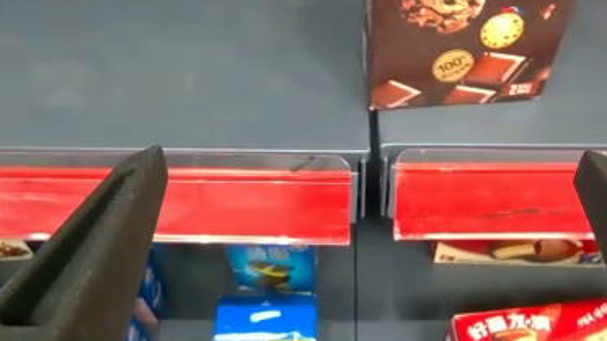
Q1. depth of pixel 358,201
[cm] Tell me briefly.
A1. From the viewpoint of this photo, pixel 358,201 is 29.0 centimeters away.

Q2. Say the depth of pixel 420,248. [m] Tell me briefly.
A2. In camera coordinates, pixel 420,248 has a depth of 0.737 meters.

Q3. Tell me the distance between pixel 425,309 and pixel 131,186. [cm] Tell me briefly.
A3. Measured point to point, pixel 425,309 and pixel 131,186 are 63.5 centimeters apart.

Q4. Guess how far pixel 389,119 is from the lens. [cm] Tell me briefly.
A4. The camera is separated from pixel 389,119 by 29.2 centimeters.

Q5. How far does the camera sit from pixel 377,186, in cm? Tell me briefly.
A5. In camera coordinates, pixel 377,186 has a depth of 29.9 centimeters.

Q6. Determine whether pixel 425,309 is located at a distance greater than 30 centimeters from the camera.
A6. yes

